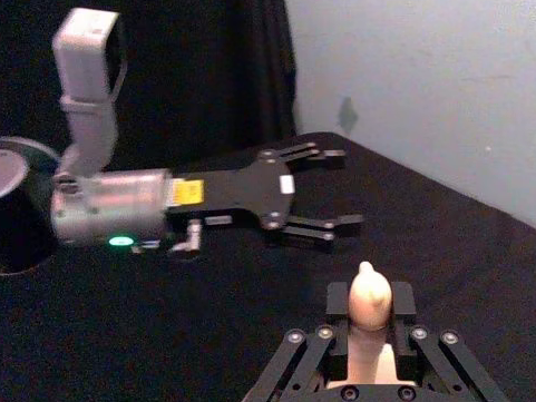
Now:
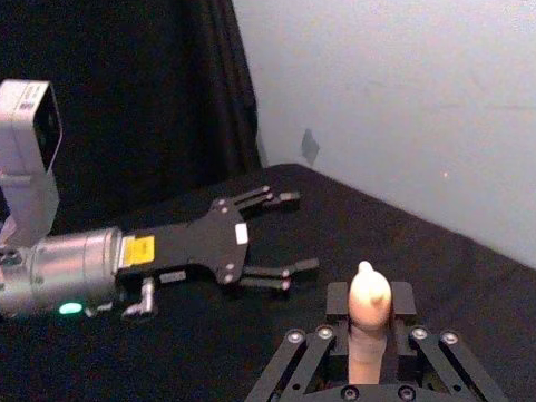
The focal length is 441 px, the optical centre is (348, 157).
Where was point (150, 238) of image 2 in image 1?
[199, 182]
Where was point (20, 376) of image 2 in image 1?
[70, 305]
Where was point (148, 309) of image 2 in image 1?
[195, 247]
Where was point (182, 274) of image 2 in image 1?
[227, 218]
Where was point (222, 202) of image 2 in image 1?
[268, 153]
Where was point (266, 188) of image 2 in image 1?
[311, 144]
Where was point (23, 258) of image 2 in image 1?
[82, 188]
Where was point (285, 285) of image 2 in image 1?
[329, 236]
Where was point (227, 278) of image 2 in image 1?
[272, 225]
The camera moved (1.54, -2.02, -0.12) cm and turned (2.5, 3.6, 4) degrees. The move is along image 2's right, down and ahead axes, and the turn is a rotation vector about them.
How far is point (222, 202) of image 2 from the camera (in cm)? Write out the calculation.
Match in image 1: (268, 153)
Lens distortion: small
Without the rotation = (268, 153) rotated by (-2.5, -3.6, -4) degrees = (240, 179)
Shift in y = 179 − 202 = -23 px
Pixels from centre = 179 − 157 = 22 px
Depth = (focal length × move down − pixels from centre × move ahead) ÷ shift = (441 × (-2.02) − 22 × (-0.12)) ÷ (-23) = (-890.82 − (-2.64)) ÷ (-23) = -888.18 ÷ (-23) = 38.6 cm
